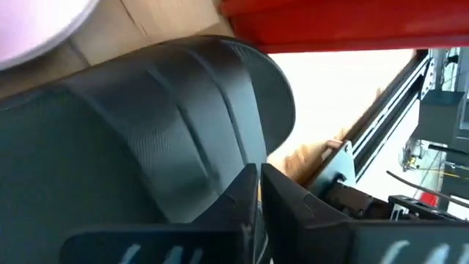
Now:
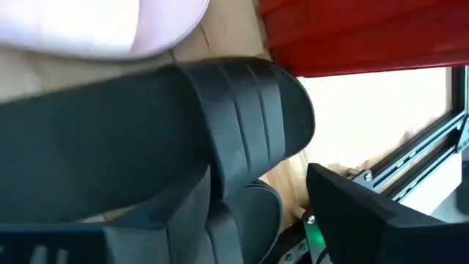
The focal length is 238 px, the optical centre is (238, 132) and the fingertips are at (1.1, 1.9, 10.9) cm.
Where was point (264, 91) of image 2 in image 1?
[229, 86]
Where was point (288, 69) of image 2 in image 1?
[255, 45]
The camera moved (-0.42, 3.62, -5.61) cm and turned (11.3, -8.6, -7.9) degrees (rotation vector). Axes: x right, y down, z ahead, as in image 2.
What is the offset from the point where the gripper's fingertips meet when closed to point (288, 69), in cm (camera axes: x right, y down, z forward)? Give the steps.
In image 1: (255, 45)
Lens distortion: small
With the camera's turn undone = (255, 45) rotated by (-11.3, 8.6, 7.9) degrees = (298, 99)
Disparity in y = 99 - 69 = 30 px
Pixels from centre = 99 - 132 = -33 px
Depth = (focal length · move down - pixels from centre · move ahead) / disparity = (238 · 3.62 - (-33) · (-5.61)) / 30 = (861.56 - 185.13) / 30 = 676.43 / 30 = 22.5 cm
Right of the camera = (x - centre x) · depth / focal length = (288 - 238) · 22.5 / 238 = 4.7 cm
Down from the camera = (y - centre y) · depth / focal length = (69 - 132) · 22.5 / 238 = -6.0 cm
From the fingertips = (right, down, depth) - fingertips = (4.7, -6.0, 22.5) - (1.1, 1.9, 10.9) = (3.6, -7.9, 11.6) cm
Is that point where the fingertips would close? no
